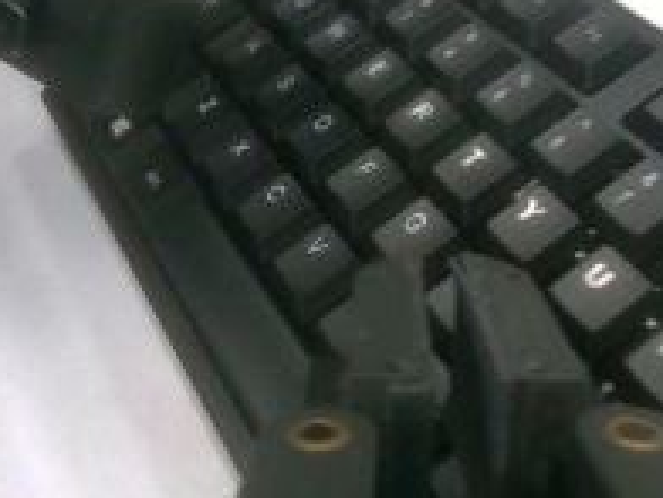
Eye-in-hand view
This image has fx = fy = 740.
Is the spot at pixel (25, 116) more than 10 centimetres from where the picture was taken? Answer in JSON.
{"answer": true}

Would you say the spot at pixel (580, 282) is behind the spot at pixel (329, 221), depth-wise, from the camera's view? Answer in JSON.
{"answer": false}

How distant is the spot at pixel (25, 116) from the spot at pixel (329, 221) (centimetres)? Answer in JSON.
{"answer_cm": 12.5}

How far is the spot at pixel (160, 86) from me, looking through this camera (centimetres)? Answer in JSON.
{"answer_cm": 11.3}

